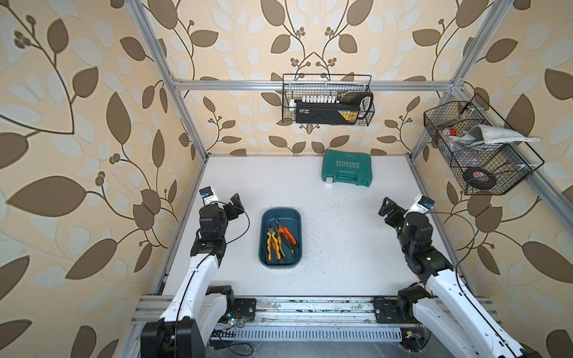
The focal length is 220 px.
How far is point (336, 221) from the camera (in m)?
0.974
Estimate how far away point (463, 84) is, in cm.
90.9
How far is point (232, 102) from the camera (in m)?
1.010
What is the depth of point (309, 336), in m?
0.711
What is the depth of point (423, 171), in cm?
120.7
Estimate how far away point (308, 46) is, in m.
0.839
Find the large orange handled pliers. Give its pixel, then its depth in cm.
(286, 234), 91.5 cm
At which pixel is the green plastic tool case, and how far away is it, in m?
(337, 166), 1.122 m
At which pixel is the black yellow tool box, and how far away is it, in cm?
(346, 112), 85.3 cm
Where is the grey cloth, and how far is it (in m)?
(480, 134), 0.650 m
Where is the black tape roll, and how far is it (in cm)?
(479, 178), 73.4 cm
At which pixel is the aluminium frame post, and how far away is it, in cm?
(498, 8), 72.2 cm
